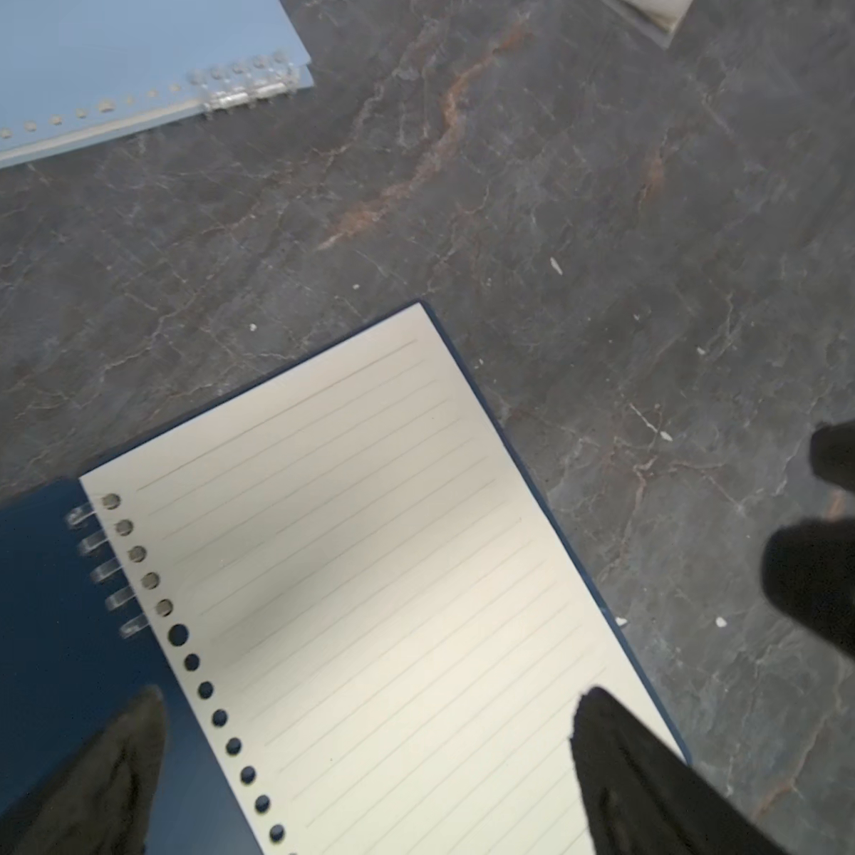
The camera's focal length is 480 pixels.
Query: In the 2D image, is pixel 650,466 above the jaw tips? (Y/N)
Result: Y.
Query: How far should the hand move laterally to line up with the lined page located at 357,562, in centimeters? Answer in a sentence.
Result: Laterally, the lined page located at 357,562 lies away from the gripper tips by 0.6 cm left.
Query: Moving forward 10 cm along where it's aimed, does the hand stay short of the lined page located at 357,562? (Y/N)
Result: N
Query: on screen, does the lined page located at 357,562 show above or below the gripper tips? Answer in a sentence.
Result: The lined page located at 357,562 appears above the gripper tips in the photo.
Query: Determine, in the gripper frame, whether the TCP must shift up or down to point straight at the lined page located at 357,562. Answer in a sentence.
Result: In the tool frame, pointing straight at the lined page located at 357,562 requires the gripper to move down.
